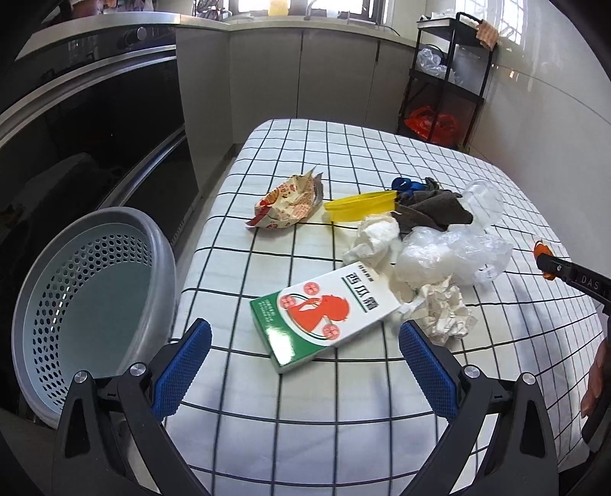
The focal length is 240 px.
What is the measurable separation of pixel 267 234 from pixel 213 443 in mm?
194

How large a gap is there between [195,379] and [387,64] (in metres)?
1.281

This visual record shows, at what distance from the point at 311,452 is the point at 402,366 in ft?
0.305

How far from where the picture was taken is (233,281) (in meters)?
0.194

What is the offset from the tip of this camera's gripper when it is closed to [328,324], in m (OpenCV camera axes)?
(0.015, 0.010, 0.018)

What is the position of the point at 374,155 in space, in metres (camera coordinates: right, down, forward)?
(0.122, -0.179, 0.380)

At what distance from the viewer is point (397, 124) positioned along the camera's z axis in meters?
1.022

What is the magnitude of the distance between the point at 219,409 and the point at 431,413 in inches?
6.04

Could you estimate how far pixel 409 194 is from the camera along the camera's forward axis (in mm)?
236

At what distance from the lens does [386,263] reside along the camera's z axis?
0.626 feet

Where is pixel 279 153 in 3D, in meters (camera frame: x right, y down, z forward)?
(-0.043, -0.168, 0.358)

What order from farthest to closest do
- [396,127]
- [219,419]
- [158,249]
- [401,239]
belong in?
[396,127] > [401,239] > [158,249] > [219,419]

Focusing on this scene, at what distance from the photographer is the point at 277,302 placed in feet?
0.509

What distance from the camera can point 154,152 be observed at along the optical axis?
1.638 feet

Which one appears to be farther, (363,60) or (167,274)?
(363,60)

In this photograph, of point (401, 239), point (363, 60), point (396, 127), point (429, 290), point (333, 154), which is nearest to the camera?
point (429, 290)

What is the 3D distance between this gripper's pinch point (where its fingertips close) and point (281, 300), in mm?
32

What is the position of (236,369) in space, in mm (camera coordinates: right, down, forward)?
(-49, 80, 147)

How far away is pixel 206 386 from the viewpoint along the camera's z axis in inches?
5.30

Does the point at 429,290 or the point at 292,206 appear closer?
the point at 429,290

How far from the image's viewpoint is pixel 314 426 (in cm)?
12.4

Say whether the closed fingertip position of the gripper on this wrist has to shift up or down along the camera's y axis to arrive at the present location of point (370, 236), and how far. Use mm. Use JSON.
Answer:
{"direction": "up", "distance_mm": 50}

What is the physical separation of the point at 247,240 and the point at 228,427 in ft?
0.550

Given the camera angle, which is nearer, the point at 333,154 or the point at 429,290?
the point at 429,290

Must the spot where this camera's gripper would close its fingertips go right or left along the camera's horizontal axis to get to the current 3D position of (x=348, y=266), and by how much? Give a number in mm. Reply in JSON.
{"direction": "right", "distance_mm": 33}

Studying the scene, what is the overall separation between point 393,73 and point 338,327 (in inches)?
47.80

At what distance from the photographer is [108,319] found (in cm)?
28.2
